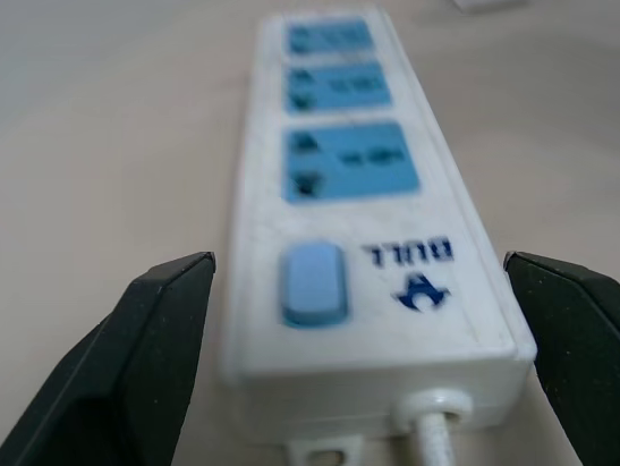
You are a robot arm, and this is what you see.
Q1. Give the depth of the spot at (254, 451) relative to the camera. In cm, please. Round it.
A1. 10 centimeters

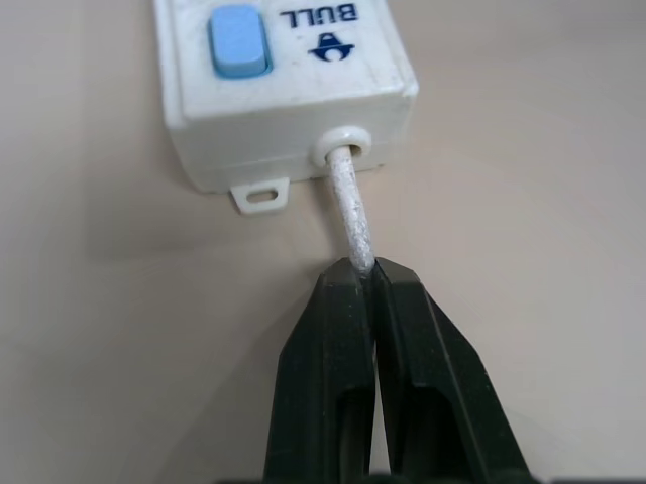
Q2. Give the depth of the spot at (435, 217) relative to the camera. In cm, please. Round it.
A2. 11 centimeters

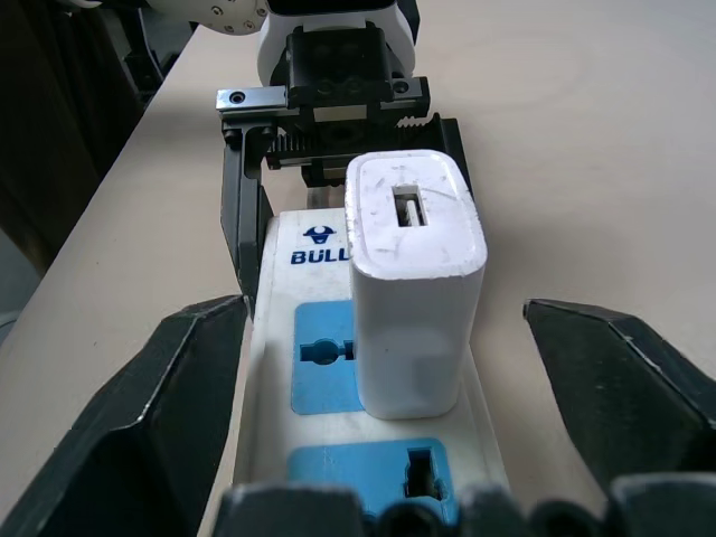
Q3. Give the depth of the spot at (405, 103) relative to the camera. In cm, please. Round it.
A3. 16 centimeters

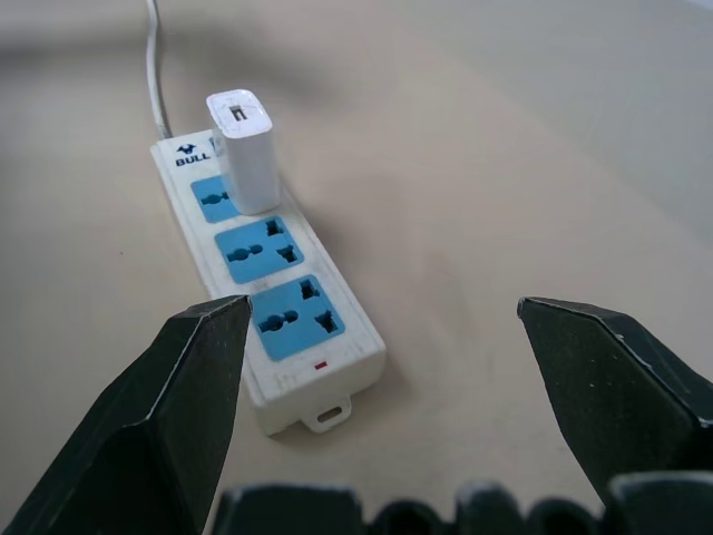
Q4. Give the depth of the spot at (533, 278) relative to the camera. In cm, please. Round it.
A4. 25 centimeters

